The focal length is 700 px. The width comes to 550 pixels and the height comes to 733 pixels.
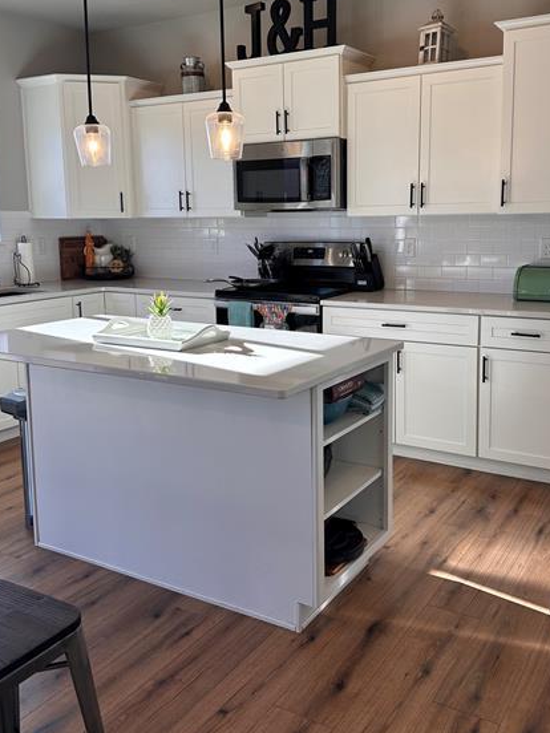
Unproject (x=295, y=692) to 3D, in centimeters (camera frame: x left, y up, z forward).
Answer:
(-6, -96, 214)

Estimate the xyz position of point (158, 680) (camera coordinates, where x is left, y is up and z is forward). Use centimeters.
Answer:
(36, -96, 222)

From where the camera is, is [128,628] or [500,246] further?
[500,246]

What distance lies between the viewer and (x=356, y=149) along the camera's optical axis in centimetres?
403

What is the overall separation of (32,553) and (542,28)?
3.39 meters

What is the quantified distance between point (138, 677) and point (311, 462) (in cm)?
85

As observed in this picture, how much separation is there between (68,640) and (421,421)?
2.69 metres

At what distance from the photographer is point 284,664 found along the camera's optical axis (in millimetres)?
2261

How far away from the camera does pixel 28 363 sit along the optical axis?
100 inches

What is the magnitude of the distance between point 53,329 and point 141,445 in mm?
793

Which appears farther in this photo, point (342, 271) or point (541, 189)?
point (342, 271)

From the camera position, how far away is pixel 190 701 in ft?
6.97

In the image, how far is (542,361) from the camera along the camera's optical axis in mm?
3425

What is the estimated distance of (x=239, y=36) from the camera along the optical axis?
4660 mm

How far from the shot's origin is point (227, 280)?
501 centimetres

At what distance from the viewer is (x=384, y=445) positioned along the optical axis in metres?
2.79

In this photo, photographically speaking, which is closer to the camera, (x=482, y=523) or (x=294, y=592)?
(x=294, y=592)

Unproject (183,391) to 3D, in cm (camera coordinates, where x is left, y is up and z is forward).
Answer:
(32, -8, 247)

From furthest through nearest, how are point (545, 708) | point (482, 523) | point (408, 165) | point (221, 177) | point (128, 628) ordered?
1. point (221, 177)
2. point (408, 165)
3. point (482, 523)
4. point (128, 628)
5. point (545, 708)

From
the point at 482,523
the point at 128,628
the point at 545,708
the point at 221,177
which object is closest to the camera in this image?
the point at 545,708

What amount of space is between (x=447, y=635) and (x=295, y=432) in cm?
86

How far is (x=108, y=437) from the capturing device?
271 cm

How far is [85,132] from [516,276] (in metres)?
2.42
